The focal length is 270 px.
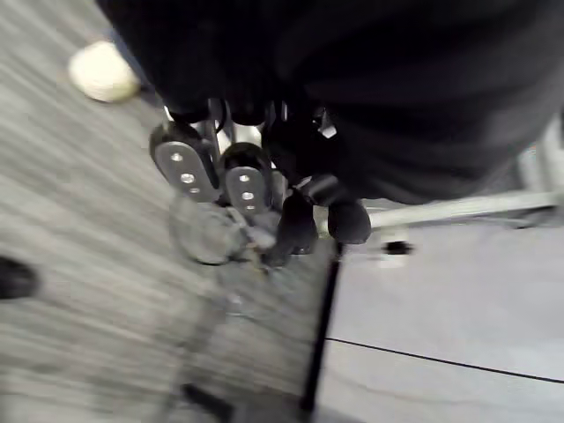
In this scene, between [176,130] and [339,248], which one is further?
[339,248]

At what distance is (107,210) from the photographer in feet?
1.809

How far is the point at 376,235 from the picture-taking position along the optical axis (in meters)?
0.943

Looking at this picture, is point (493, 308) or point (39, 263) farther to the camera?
point (493, 308)

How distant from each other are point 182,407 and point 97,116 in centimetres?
66.0

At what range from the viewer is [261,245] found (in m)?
0.758

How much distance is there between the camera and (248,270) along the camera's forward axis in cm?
77.0

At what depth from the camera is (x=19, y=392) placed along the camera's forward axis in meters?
0.412

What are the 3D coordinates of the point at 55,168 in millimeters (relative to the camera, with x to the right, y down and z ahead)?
(-447, -96, 500)

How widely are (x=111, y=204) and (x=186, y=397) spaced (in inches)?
17.79

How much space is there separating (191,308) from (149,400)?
0.191m

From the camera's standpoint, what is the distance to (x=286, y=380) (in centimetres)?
80.3

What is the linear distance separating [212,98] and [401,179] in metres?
0.058

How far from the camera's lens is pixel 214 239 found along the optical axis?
71.9cm

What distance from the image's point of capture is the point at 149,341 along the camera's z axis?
1.846ft

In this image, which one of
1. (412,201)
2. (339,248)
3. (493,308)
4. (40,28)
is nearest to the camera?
(412,201)

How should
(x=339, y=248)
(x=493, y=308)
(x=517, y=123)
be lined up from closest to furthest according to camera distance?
(x=517, y=123) < (x=493, y=308) < (x=339, y=248)

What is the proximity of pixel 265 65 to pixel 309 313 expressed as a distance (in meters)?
0.942

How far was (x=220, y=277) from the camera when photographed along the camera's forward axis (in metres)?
0.711

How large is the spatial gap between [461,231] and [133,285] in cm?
86.8

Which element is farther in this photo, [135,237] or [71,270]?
[135,237]

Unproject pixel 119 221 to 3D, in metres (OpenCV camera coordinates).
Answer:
(-0.363, 0.005, 0.563)

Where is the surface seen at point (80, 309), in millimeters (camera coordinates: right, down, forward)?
(-389, 168, 490)
